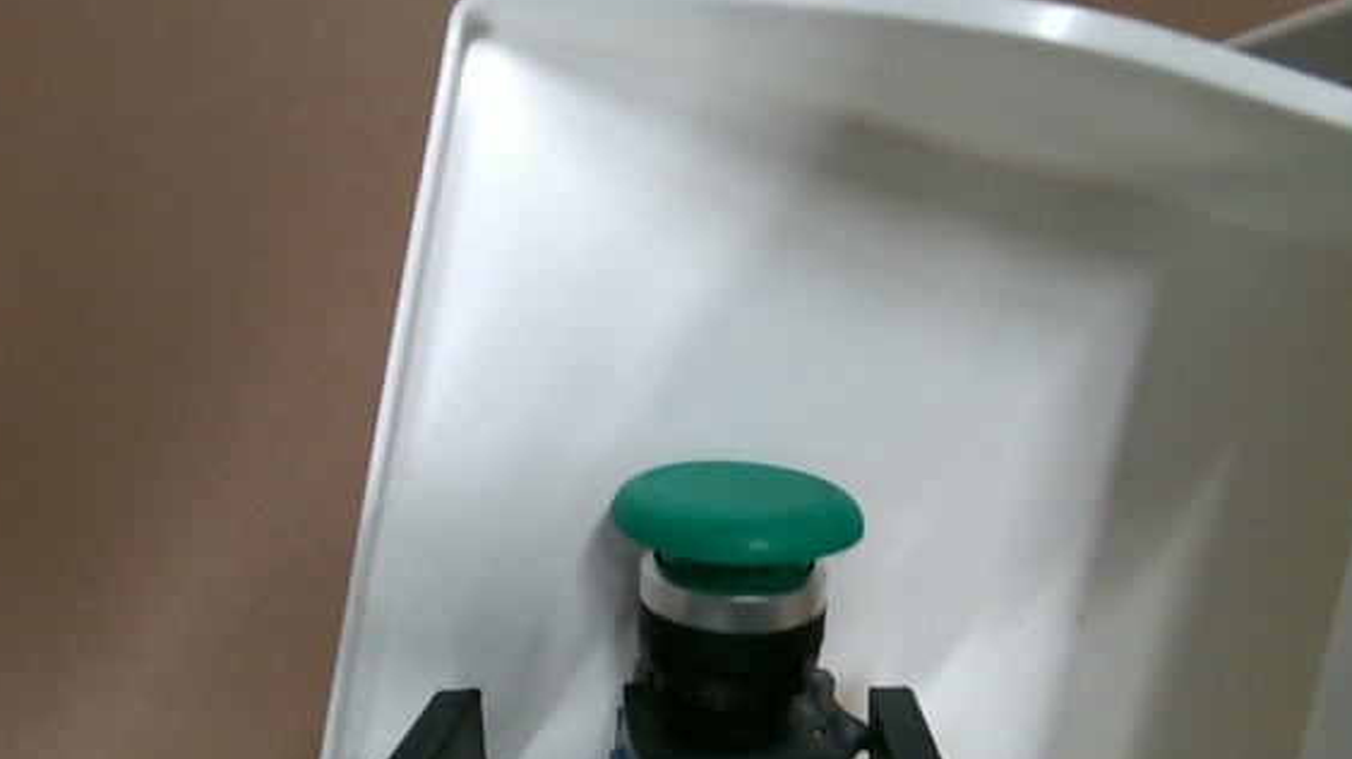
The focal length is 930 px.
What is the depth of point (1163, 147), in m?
0.14
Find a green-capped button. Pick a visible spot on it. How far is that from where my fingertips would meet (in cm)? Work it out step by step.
Where the fingertips would meet: at (674, 726), depth ≈ 16.4 cm
Green-capped button: at (733, 527), depth ≈ 13.5 cm
Ahead = object depth - fingertip depth = 13.5 - 16.4 = -2.9 cm
Right of the fingertips ≈ 1.1 cm
Down from the fingertips ≈ -4.0 cm
Total distance = √(ahead² + right² + down²) = √((-2.9)² + 1.1² + (-4.0)²) = 5.1 cm
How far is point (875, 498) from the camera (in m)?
0.17
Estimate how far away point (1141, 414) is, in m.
0.17
